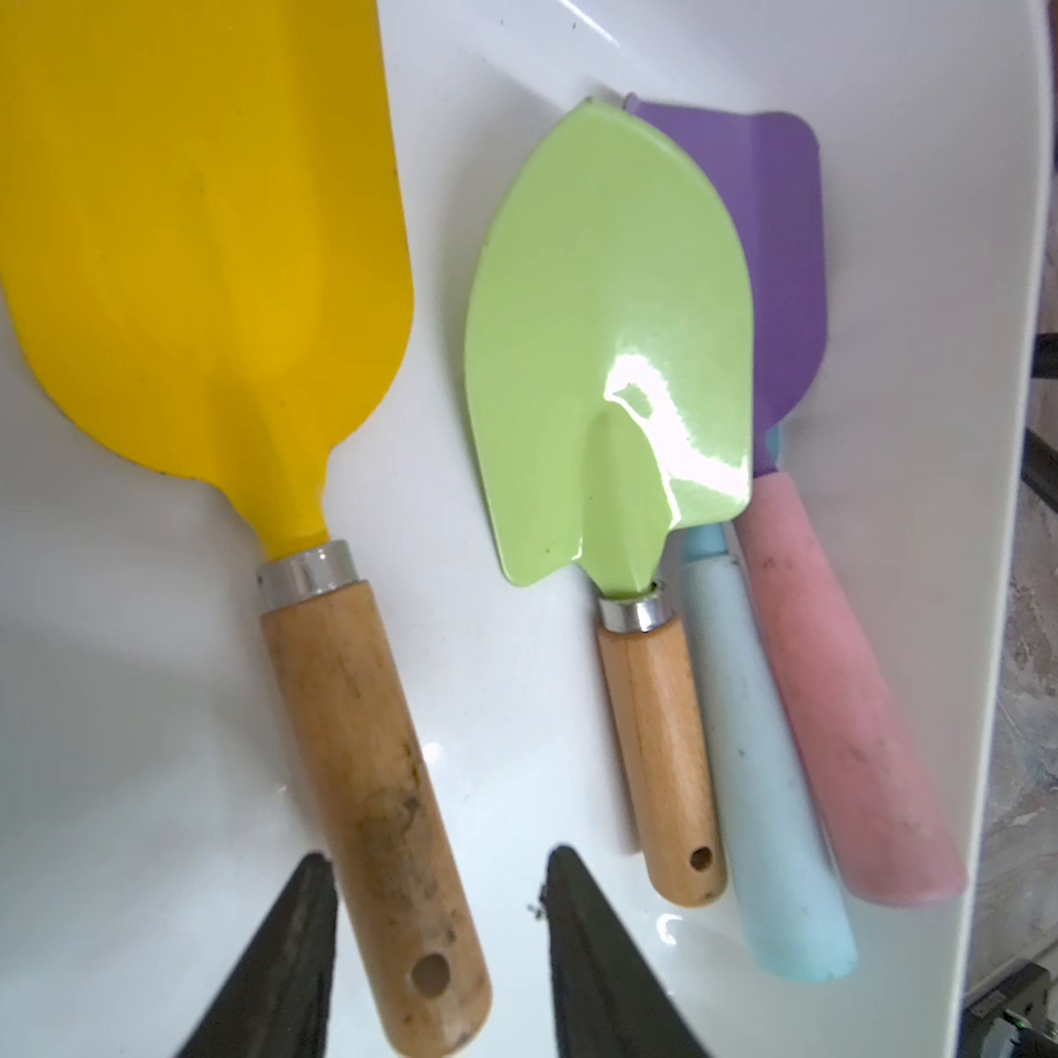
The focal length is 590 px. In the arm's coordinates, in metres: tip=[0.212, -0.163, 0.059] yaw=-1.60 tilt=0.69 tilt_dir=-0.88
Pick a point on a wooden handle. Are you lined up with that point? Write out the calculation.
Wooden handle: pixel (329, 648)
Going straight down, the gripper lands at: (415, 850)
Gap right in the picture: about -0.012 m
Gap up in the picture: about 0.033 m
Picture right, in the arm's axes = (cos(yaw), sin(yaw)) = (cos(-1.60), sin(-1.60)) = (-0.029, -1.000)
Picture up, in the arm's axes = (-sin(yaw), cos(yaw)) = (1.000, -0.029)
Move = gap right * picture right + gap up * picture up = -0.012 * (-0.029, -1.000) + 0.033 * (1.000, -0.029) = (0.033, 0.011) m
New position = tip + move = (0.212, -0.163) + (0.033, 0.011) = (0.245, -0.152) m
Distance to move = sqrt(0.033^2 + 0.011^2) = 0.035 m
Lined up (within 0.02 m)? 0.035 >= 0.02, so no
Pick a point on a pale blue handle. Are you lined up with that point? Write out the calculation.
Pale blue handle: pixel (787, 887)
Going straight down, the gripper lands at: (415, 850)
Gap right in the picture: about 0.102 m
Gap up in the picture: about -0.034 m
Picture right, in the arm's axes = (cos(yaw), sin(yaw)) = (cos(-1.60), sin(-1.60)) = (-0.029, -1.000)
Picture up, in the arm's axes = (-sin(yaw), cos(yaw)) = (1.000, -0.029)
Move = gap right * picture right + gap up * picture up = 0.102 * (-0.029, -1.000) + (-0.034) * (1.000, -0.029) = (-0.037, -0.101) m
New position = tip + move = (0.212, -0.163) + (-0.037, -0.101) = (0.175, -0.264) m
Distance to move = sqrt((-0.037)^2 + (-0.101)^2) = 0.108 m
Lined up (within 0.02 m)? 0.108 >= 0.02, so no
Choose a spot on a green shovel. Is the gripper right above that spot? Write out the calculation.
Green shovel: pixel (611, 324)
Going straight down, the gripper lands at: (415, 850)
Gap right in the picture: about 0.056 m
Gap up in the picture: about 0.095 m
Picture right, in the arm's axes = (cos(yaw), sin(yaw)) = (cos(-1.60), sin(-1.60)) = (-0.029, -1.000)
Picture up, in the arm's axes = (-sin(yaw), cos(yaw)) = (1.000, -0.029)
Move = gap right * picture right + gap up * picture up = 0.056 * (-0.029, -1.000) + 0.095 * (1.000, -0.029) = (0.093, -0.059) m
New position = tip + move = (0.212, -0.163) + (0.093, -0.059) = (0.305, -0.222) m
Distance to move = sqrt(0.093^2 + (-0.059)^2) = 0.110 m
Lined up (within 0.02 m)? 0.110 >= 0.02, so no
